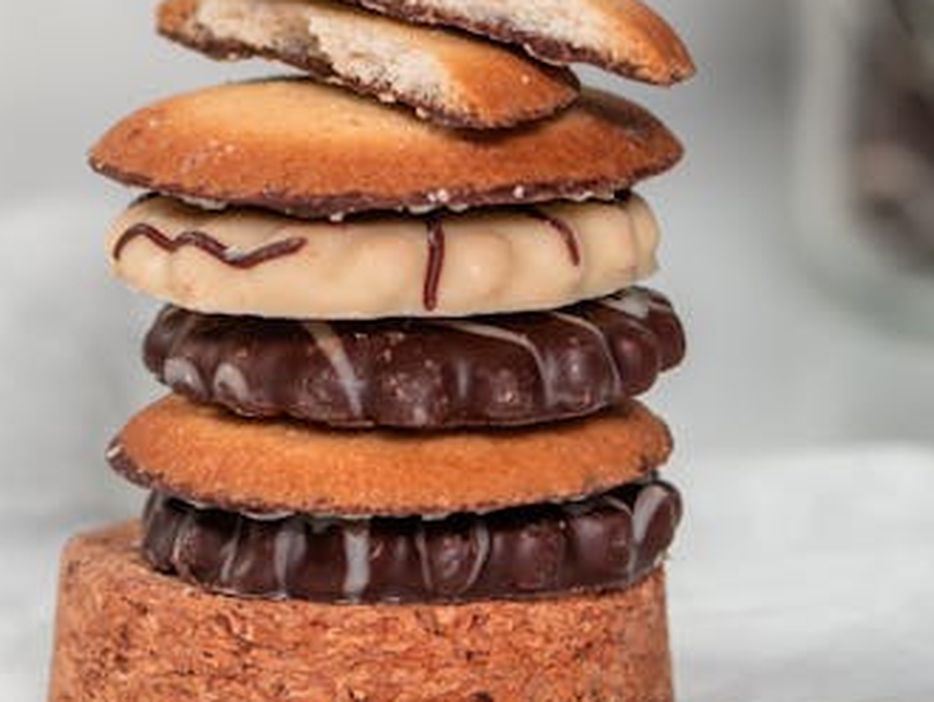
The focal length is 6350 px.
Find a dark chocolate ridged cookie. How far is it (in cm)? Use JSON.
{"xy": [423, 363], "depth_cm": 61.2}
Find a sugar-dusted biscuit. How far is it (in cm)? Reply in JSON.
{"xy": [346, 677], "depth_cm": 61.4}
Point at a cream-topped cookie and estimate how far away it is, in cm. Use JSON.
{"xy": [380, 256], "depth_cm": 60.9}
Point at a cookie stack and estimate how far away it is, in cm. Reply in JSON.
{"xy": [383, 369], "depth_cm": 61.2}
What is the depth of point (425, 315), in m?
0.615
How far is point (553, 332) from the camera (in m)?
0.619
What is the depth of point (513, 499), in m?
0.613
